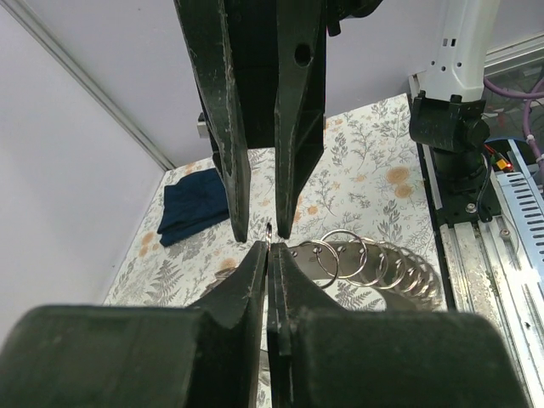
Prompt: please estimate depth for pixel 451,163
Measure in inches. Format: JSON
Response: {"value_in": 18.8}

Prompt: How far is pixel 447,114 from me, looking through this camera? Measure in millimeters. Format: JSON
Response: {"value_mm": 413}

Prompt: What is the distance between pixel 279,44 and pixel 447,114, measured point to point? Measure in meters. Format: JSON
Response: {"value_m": 0.352}

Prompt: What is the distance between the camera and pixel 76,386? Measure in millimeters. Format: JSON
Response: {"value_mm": 29}

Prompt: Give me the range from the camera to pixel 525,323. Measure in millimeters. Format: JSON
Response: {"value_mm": 359}

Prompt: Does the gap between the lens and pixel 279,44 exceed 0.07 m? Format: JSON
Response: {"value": true}

